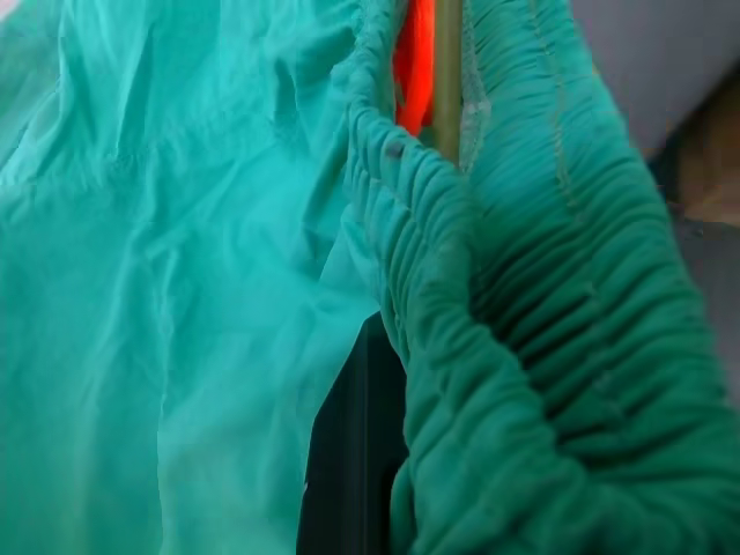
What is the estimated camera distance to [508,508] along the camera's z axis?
0.171ft

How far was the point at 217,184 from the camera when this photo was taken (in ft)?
0.55

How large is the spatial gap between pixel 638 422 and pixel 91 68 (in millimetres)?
239

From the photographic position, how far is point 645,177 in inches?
2.85

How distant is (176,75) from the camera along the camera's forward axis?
0.18 metres

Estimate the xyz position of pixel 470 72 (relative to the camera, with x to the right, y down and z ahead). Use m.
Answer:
(0.022, -0.043, 0.093)

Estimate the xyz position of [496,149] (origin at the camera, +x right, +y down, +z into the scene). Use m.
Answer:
(0.025, -0.024, 0.084)

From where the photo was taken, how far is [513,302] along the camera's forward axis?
0.231ft

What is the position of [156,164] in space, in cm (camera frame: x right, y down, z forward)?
(-8.2, -4.6, 17.8)

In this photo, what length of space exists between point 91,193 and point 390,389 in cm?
17.2

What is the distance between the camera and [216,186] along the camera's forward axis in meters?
0.17

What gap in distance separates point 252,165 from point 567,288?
0.12 meters

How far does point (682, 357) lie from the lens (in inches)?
2.56

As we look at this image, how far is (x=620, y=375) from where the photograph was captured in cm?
6.7

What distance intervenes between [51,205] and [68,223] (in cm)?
1.3

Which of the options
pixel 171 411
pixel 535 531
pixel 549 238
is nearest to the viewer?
pixel 535 531

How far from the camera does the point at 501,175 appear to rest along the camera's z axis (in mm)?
80

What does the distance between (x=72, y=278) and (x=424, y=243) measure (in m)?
0.17

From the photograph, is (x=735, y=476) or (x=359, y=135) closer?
(x=735, y=476)

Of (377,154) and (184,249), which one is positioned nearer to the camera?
(377,154)

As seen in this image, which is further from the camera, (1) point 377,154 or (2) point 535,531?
(1) point 377,154

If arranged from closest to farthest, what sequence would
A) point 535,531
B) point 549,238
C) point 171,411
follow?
point 535,531, point 549,238, point 171,411

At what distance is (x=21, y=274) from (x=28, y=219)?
0.02 meters
